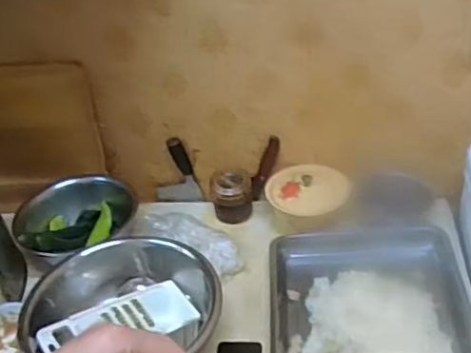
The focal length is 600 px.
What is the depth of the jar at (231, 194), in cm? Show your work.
Opposite edges: (231, 170), (231, 224)
Real size: about 11.7 cm
Size in pixels = 224 - 170 = 54 px
Distance = focal length * real size / size in pixels = 600 * 11.7 / 54 = 130.0 cm
